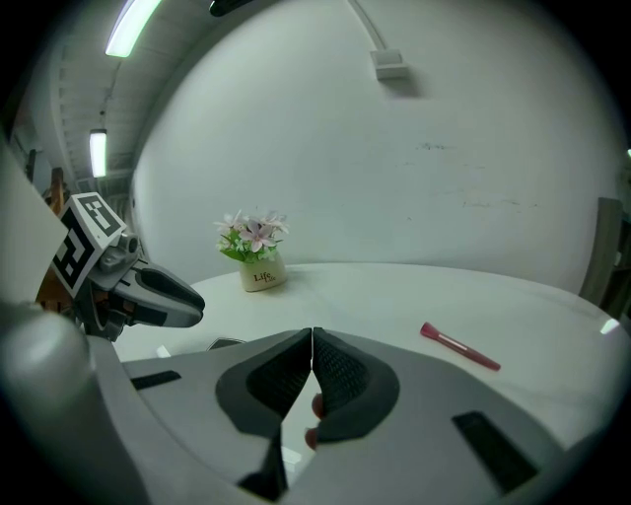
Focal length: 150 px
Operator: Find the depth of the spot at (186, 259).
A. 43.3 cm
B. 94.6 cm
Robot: B
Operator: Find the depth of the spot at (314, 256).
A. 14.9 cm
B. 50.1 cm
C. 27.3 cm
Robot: B
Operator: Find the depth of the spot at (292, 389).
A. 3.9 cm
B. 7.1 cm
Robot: B
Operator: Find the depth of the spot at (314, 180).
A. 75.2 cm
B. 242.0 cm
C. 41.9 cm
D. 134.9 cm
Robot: C
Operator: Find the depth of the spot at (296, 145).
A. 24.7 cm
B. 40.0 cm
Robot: B
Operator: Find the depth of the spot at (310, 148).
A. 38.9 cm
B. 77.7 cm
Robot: A
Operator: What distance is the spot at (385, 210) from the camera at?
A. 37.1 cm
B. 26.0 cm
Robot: A
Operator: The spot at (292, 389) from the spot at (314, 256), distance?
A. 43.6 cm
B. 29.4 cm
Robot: A
